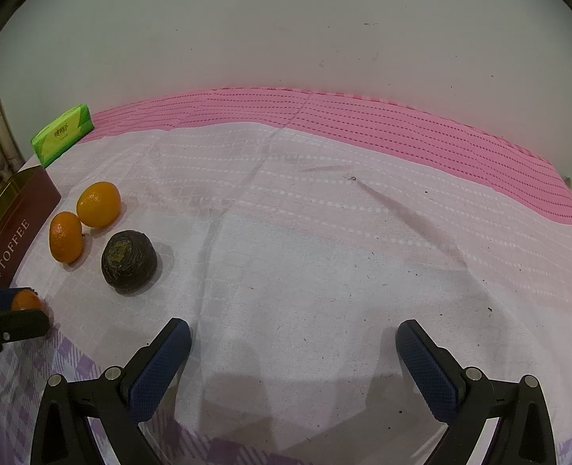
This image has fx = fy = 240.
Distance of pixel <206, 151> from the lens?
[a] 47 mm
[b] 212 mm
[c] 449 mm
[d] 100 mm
b

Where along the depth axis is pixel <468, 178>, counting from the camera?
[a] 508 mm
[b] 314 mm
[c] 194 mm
c

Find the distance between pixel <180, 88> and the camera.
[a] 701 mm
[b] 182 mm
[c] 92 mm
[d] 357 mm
d

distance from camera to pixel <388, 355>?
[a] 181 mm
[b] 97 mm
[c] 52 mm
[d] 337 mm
b

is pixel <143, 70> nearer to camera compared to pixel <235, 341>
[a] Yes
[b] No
b

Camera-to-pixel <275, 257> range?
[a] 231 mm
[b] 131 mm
b

